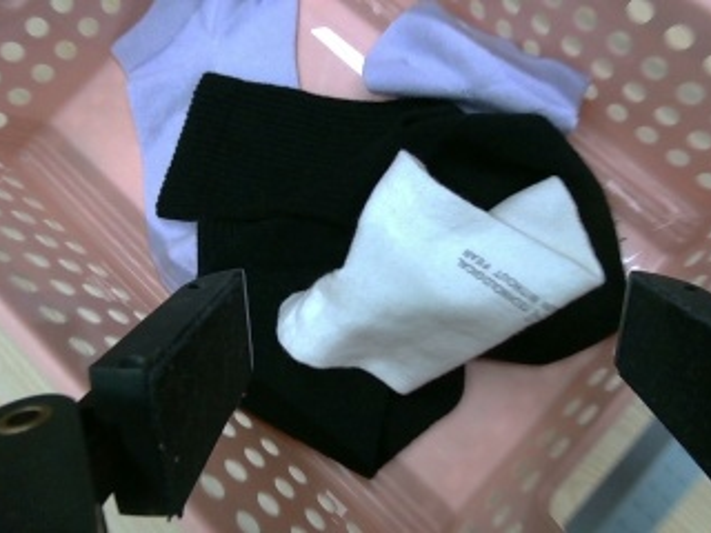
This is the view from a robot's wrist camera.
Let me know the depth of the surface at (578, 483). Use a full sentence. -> Seen from the camera, the surface at (578, 483) lies at a depth of 13.6 cm.
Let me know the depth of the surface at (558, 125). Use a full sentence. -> Seen from the camera, the surface at (558, 125) lies at a depth of 18.6 cm.
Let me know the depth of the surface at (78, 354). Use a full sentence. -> Seen from the camera, the surface at (78, 354) lies at a depth of 15.3 cm.
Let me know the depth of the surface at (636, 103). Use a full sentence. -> Seen from the camera, the surface at (636, 103) lies at a depth of 17.7 cm.
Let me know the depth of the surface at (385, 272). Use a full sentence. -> Seen from the camera, the surface at (385, 272) lies at a depth of 16.1 cm.
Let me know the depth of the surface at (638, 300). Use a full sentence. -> Seen from the camera, the surface at (638, 300) lies at a depth of 8.8 cm.
